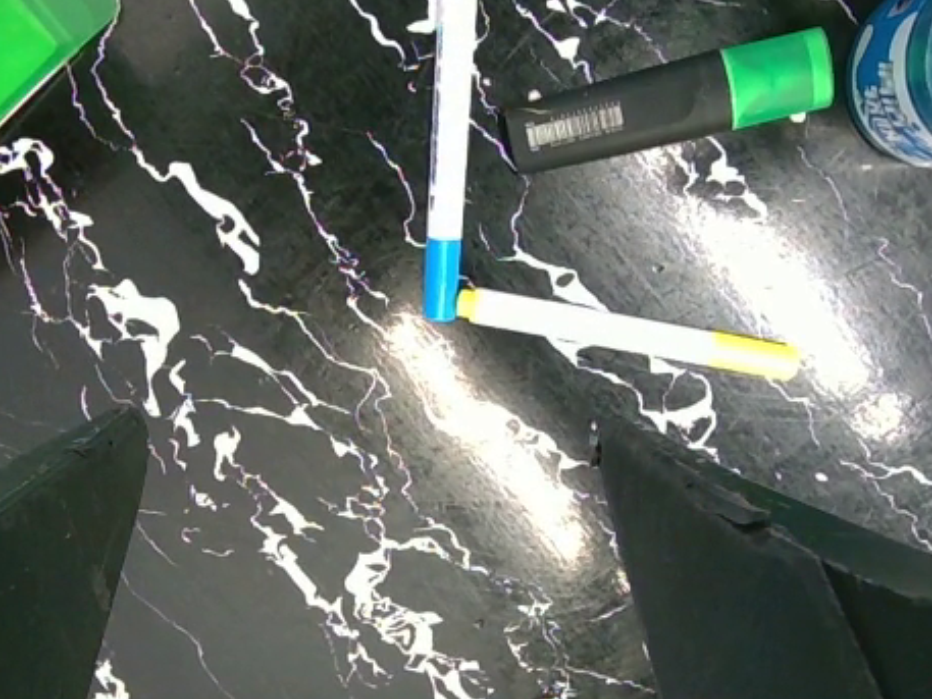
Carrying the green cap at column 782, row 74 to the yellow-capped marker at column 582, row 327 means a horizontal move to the left in the frame.
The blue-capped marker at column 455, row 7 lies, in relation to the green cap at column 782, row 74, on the left side of it in the image.
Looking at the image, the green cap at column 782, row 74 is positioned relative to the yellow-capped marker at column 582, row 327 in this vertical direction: up.
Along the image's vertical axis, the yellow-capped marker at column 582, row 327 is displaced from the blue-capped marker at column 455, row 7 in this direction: down.
